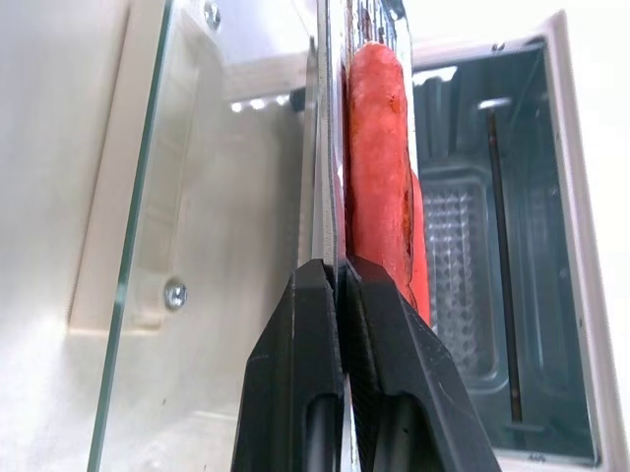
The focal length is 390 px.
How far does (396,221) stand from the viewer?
0.101 meters

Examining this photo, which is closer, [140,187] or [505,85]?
[140,187]

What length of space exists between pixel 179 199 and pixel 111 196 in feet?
0.120

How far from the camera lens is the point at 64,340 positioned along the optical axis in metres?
0.123

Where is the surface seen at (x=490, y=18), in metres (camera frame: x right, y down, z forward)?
(0.117, -0.141, 0.249)

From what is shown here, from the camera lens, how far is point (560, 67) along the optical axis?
0.224 meters

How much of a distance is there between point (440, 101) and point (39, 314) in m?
0.299

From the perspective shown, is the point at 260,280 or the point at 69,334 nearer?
the point at 69,334

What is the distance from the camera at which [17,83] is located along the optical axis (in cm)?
11.7

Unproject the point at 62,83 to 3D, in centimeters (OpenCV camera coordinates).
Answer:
(-8.4, -5.2, 13.1)

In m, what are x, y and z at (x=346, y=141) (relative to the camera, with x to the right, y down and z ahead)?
(0.010, -0.026, 0.105)

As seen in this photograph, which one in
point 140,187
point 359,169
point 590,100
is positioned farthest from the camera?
point 590,100

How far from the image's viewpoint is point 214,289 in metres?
0.203

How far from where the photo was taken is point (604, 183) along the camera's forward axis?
206 millimetres

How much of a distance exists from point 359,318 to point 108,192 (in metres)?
0.115

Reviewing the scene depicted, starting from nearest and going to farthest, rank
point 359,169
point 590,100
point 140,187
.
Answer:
point 359,169 < point 140,187 < point 590,100

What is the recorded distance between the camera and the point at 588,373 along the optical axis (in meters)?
0.201

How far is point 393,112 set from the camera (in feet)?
0.337

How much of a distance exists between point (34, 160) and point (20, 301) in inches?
1.71

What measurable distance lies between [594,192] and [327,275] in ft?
0.630

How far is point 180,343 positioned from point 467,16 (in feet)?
0.865

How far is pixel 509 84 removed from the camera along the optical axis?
0.265m

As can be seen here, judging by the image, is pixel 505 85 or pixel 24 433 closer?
pixel 24 433
